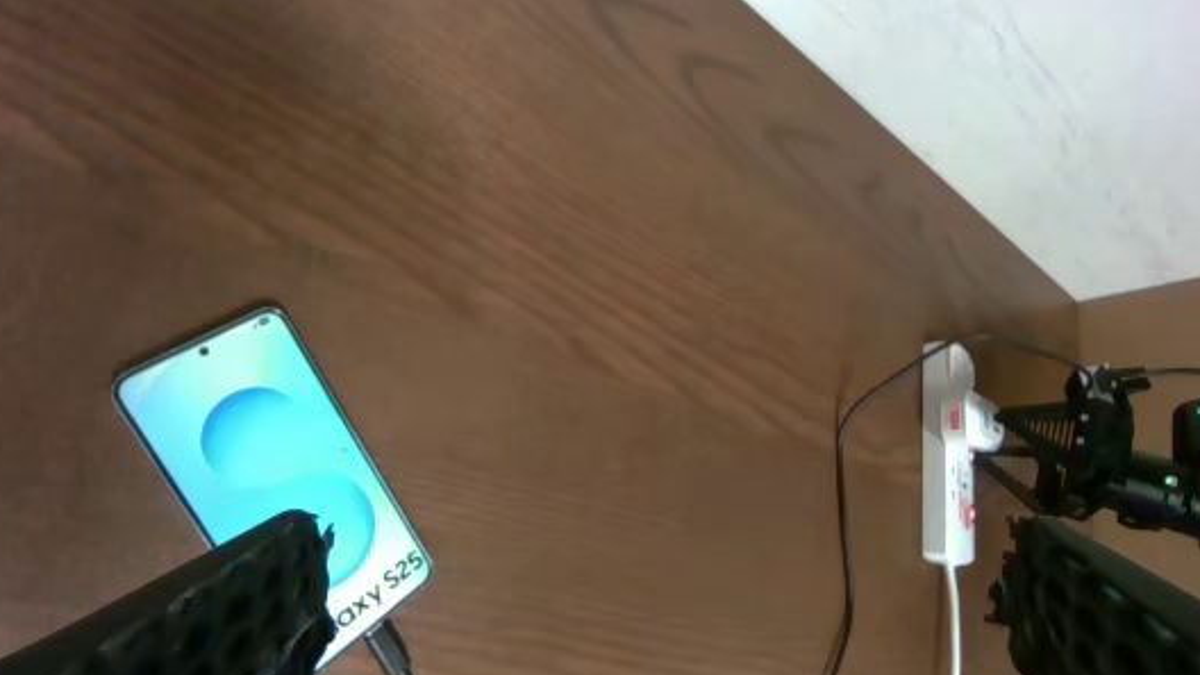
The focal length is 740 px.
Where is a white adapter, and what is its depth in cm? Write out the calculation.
Location: (962, 428)
Edge pixels: (963, 346), (963, 564)
Span in the image = 564 − 346 = 218 px
Actual span ≈ 20.1 cm
Distance from the camera = focal length × actual span / span in the image = 740 × 20.1 / 218 = 68.2 cm
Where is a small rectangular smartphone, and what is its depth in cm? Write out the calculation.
Location: (230, 407)
Edge pixels: (189, 342), (376, 624)
Span in the image = √((376 − 189)² + (624 − 342)²) = 338 px
Actual span ≈ 14.6 cm
Distance from the camera = focal length × actual span / span in the image = 740 × 14.6 / 338 = 32.0 cm
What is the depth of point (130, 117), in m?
0.303
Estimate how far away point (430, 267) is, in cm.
38.3
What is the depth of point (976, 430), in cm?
65.5
